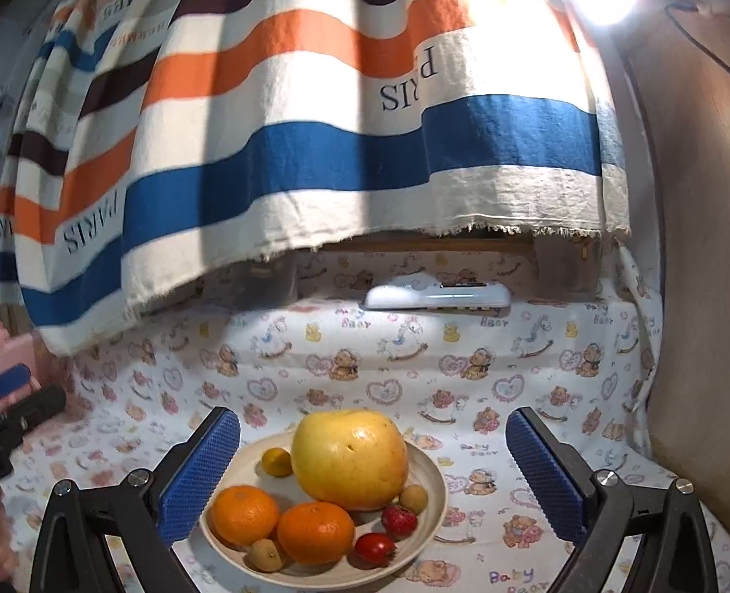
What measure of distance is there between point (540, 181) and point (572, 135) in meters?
0.06

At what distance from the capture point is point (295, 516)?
0.16 metres

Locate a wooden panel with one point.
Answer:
(713, 277)

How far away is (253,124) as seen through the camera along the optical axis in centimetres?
24.6

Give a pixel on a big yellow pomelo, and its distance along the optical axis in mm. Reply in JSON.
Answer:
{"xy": [349, 459], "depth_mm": 186}

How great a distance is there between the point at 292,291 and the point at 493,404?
0.852ft

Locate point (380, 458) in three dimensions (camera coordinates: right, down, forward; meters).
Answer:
(0.009, 0.106, 0.191)

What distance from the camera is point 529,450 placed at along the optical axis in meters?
0.08

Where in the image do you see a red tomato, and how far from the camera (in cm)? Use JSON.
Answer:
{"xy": [374, 547], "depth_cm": 15.0}

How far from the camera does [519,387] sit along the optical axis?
0.30 metres

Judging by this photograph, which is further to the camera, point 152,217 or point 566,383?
point 566,383

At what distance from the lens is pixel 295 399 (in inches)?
12.91

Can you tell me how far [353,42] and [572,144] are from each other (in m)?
0.25

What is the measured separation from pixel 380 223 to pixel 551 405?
271 millimetres

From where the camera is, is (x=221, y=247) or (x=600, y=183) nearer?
(x=600, y=183)

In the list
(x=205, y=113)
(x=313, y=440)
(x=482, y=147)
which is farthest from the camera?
(x=205, y=113)

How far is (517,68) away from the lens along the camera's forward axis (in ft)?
0.64

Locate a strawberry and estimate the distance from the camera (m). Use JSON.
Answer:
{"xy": [399, 519], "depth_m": 0.176}

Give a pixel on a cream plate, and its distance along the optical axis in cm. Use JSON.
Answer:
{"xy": [434, 491], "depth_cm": 21.4}

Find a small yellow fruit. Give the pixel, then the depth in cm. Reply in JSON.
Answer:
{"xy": [276, 460], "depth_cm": 25.1}

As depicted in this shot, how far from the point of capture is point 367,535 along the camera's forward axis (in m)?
0.16

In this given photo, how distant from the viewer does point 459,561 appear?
0.492 feet

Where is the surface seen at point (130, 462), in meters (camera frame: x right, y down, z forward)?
(-0.265, 0.179, 0.249)
